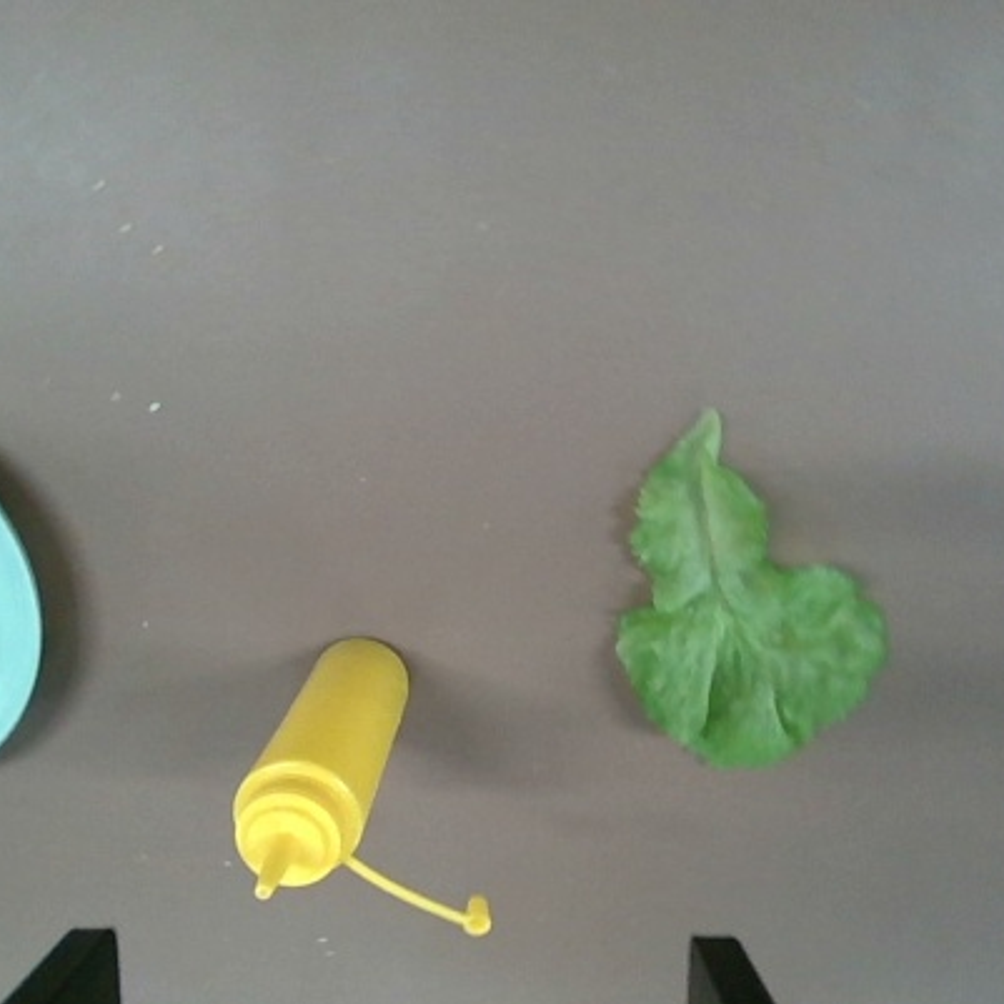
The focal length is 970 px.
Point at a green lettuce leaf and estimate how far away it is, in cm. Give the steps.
Pixel: (752, 652)
Edge pixels: (636, 509), (820, 731)
Apparent size = sqrt((820 - 636)^2 + (731 - 509)^2) = 288 px
True size: about 14.2 cm
Distance = focal length * true size / apparent size = 970 * 14.2 / 288 = 47.8 cm
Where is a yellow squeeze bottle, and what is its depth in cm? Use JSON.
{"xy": [301, 807], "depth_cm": 33.8}
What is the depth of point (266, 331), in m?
0.43
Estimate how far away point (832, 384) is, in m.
0.42
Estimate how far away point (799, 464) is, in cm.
43.7
